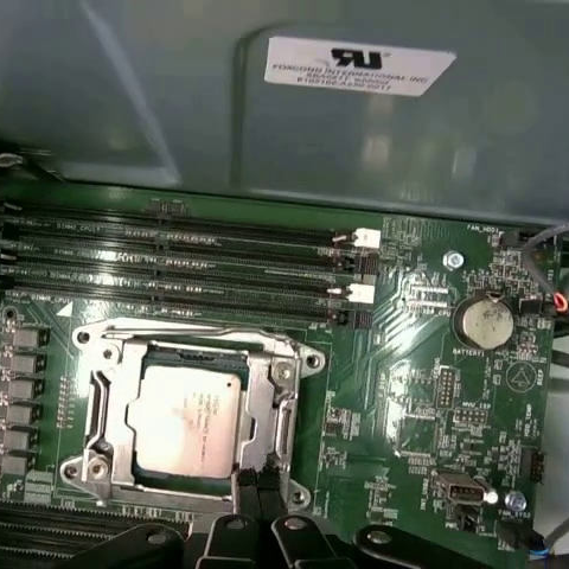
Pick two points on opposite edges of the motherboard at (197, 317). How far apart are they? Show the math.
Real size: about 13.1 cm
Endpoints: (197, 195), (197, 516)
Apparent size = 516 - 195 = 321 px
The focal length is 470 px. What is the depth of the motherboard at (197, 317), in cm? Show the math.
Depth = focal length * real size / apparent size = 470 * 13.1 / 321 = 19.2 cm
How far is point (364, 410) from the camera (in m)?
0.191
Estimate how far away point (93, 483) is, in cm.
19.0
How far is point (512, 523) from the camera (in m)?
0.188
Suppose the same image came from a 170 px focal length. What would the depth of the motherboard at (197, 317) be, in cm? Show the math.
Depth = focal length * real size / apparent size = 170 * 13.1 / 321 = 6.9 cm
